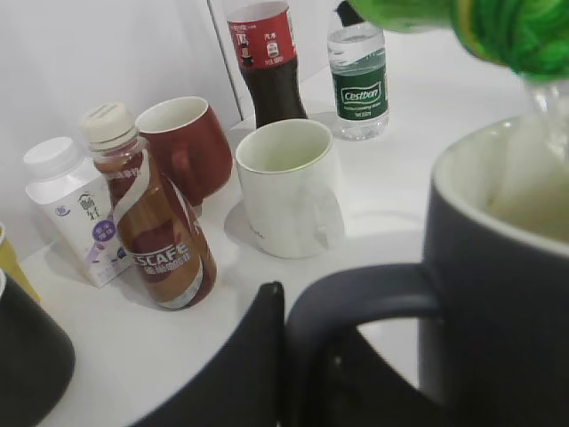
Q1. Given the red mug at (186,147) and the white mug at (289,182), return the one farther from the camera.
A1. The red mug

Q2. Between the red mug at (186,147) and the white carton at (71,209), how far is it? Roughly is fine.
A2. Around 12 cm

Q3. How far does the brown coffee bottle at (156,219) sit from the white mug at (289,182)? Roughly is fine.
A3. Around 10 cm

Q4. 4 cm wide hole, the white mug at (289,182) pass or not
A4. Nope

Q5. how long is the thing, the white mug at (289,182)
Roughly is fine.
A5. Around 12 cm

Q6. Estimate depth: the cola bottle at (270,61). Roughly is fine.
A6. Around 43 cm

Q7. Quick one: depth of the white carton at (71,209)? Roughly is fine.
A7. Around 35 cm

